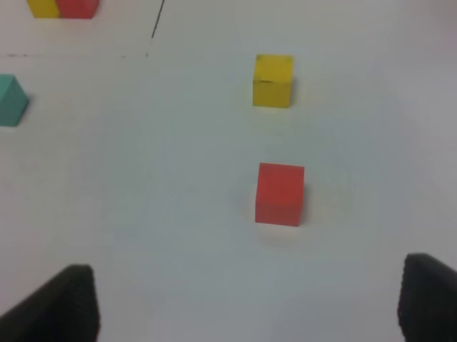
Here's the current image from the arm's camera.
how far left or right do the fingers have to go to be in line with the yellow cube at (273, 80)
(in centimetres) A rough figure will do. 5 right
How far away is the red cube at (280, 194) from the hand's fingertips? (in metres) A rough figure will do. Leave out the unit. 0.25
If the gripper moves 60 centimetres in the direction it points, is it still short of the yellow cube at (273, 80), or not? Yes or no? no
